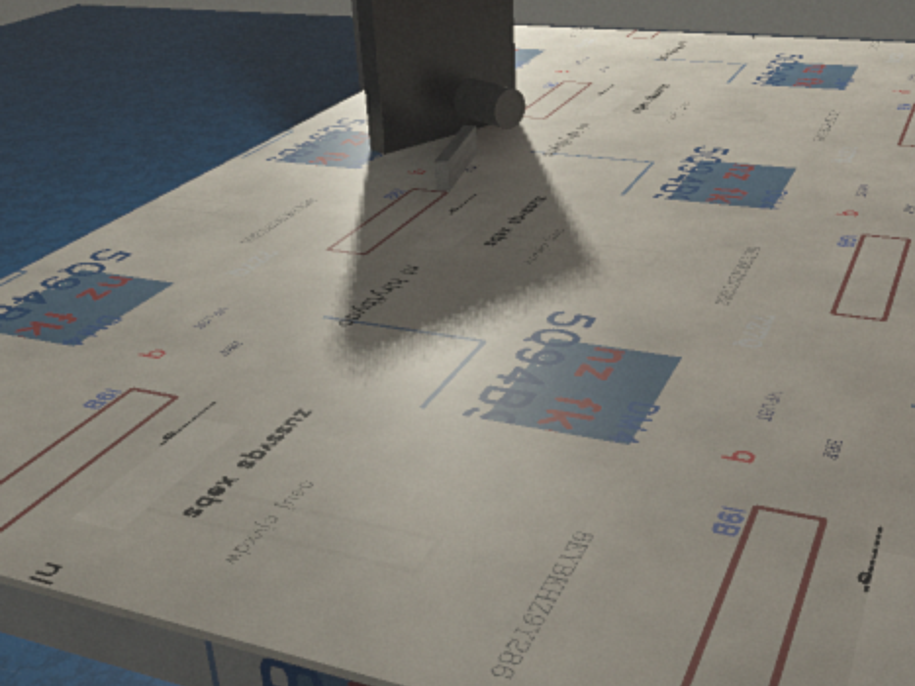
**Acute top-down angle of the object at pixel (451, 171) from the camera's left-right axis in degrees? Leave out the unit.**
76

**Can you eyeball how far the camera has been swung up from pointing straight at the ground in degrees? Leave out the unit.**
64

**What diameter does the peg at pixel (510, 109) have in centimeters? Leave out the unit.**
3.2

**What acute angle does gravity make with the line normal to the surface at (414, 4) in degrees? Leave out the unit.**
90

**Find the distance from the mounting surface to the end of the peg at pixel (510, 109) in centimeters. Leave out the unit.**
5.0

